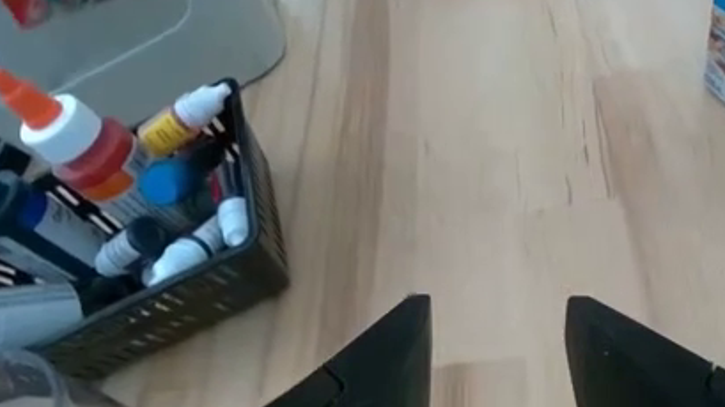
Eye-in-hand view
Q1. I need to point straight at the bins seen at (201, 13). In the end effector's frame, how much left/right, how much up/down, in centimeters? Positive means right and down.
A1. (-15.5, -5.9)

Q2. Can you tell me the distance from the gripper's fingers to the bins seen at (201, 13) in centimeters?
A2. 30.5

